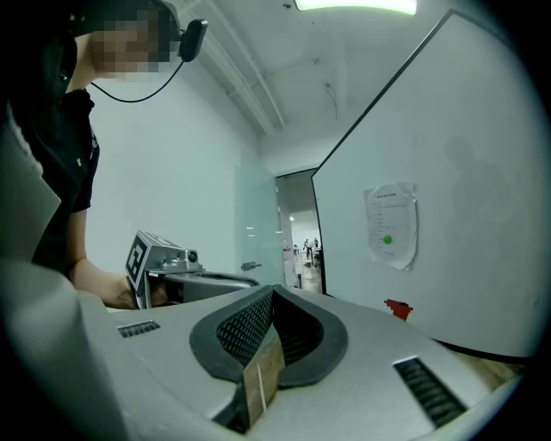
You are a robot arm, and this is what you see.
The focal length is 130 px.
I need to know which of the spot at pixel (x=284, y=141) and the paper near (x=392, y=225) is farther from the camera.

the spot at pixel (x=284, y=141)

What's the distance from my viewpoint to the spot at pixel (x=168, y=146)?

0.754 metres

Estimate the distance between the camera and the spot at pixel (x=256, y=319).

0.081 metres

Depth reading at the spot at pixel (x=173, y=164)?

0.801 metres

